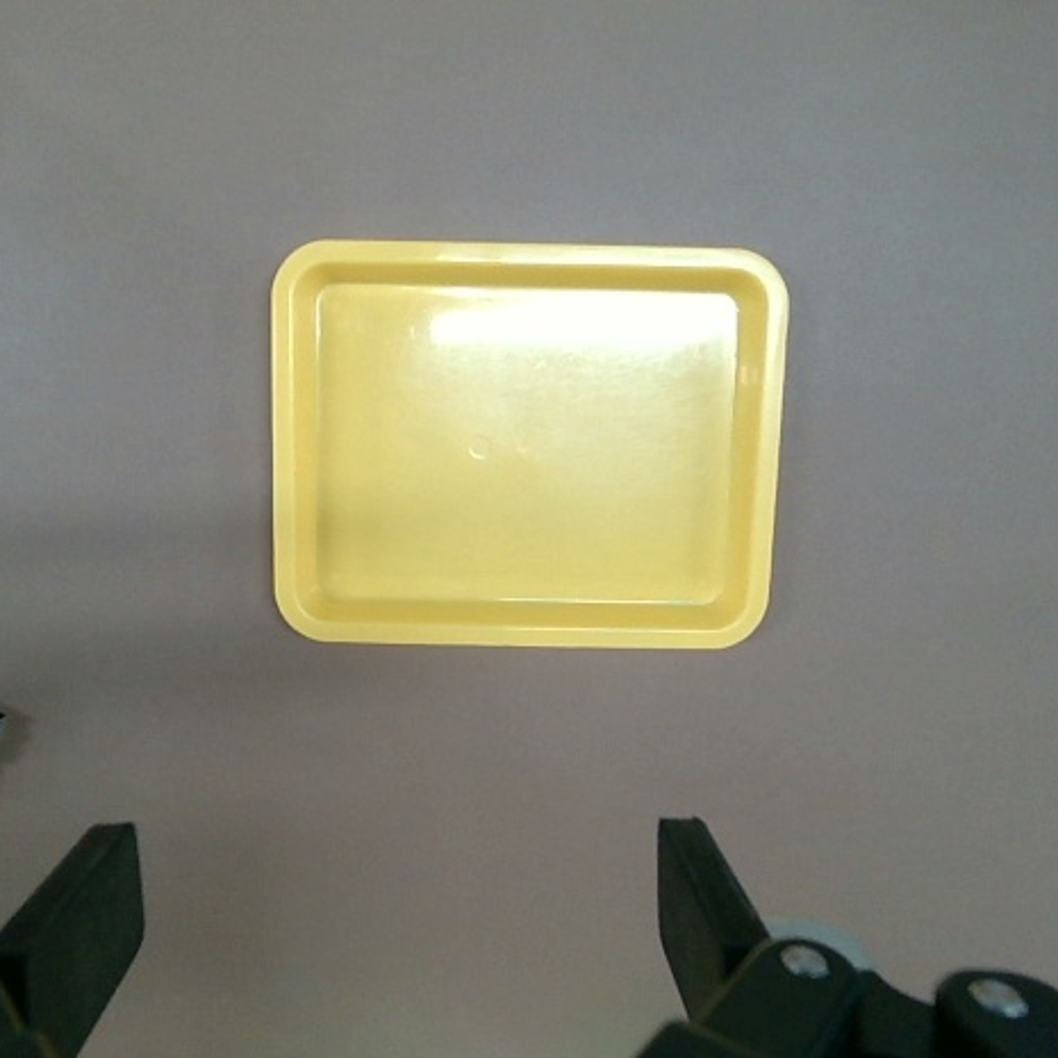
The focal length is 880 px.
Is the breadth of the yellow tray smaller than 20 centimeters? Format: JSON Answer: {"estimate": false}
